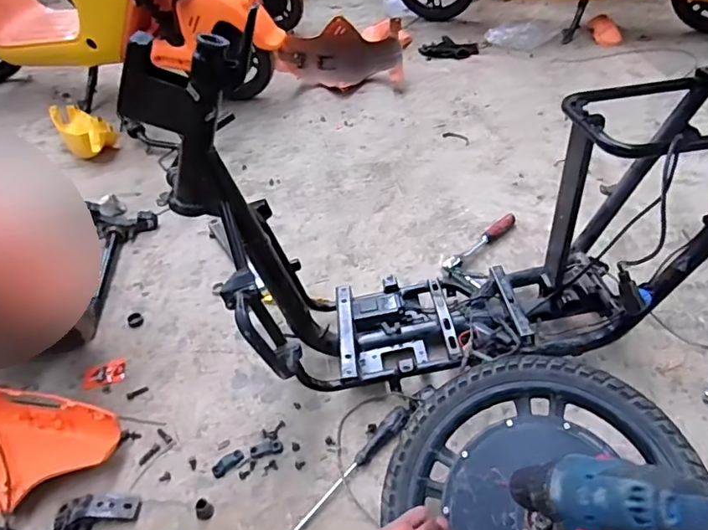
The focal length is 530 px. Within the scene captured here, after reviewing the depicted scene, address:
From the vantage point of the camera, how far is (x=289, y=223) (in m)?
1.310

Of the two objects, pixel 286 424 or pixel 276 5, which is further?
pixel 276 5

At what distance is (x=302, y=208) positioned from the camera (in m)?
1.359

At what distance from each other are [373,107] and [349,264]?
781mm

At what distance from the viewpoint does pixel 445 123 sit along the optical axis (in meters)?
1.617

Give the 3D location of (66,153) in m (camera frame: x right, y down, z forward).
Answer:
(-0.888, -0.348, 1.708)

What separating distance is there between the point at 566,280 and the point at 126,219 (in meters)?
1.028

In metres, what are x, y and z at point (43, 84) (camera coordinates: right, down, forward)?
(-1.271, -0.746, 2.256)

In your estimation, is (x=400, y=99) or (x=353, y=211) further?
(x=400, y=99)

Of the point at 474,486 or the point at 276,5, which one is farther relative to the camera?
the point at 276,5

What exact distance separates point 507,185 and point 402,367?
67.4 cm

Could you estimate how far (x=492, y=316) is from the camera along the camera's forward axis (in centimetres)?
93.3

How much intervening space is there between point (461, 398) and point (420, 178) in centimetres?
81.5

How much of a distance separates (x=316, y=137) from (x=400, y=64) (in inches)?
18.32

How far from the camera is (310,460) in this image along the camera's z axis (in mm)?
841

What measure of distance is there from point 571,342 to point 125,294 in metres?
0.908

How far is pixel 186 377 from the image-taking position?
3.255ft

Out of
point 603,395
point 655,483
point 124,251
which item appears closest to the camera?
point 655,483

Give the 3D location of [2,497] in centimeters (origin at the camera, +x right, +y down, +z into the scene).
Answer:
(-51.7, 34.3, 83.7)

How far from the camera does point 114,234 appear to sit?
130.4 centimetres

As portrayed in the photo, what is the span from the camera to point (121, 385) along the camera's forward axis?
0.996m

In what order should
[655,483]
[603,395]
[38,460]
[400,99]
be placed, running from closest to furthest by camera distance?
[655,483], [603,395], [38,460], [400,99]

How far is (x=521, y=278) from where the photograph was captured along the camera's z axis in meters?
1.004
